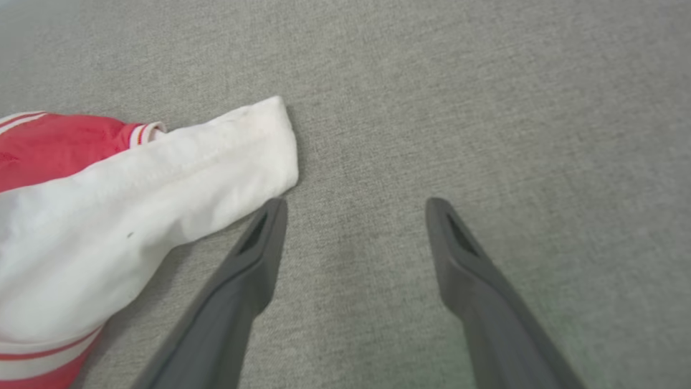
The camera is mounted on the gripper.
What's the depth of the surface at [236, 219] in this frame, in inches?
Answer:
6.0 inches.
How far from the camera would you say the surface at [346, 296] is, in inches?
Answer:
5.4 inches.
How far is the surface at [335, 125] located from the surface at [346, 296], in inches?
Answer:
3.0 inches.
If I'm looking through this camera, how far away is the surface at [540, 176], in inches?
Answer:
5.3 inches.
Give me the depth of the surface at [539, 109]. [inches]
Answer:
5.7 inches.
